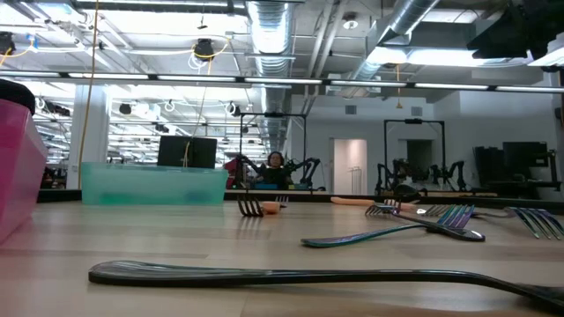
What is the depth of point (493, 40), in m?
0.446
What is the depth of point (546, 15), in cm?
37.0
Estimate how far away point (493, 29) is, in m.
0.446
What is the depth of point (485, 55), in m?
0.505
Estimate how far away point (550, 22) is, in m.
0.413
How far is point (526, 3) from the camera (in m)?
0.378
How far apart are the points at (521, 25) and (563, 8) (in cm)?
6.0
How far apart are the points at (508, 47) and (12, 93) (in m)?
0.655
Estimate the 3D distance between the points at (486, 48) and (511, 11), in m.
0.094
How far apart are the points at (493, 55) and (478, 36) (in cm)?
6.3
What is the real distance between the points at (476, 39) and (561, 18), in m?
0.101
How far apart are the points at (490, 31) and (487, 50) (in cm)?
6.5
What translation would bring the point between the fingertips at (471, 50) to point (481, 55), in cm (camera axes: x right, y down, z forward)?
2.4, 0.4, 1.0
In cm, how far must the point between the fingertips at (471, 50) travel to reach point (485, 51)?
2.9
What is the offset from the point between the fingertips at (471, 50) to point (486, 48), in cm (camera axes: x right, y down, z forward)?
3.0, -0.5, 0.6
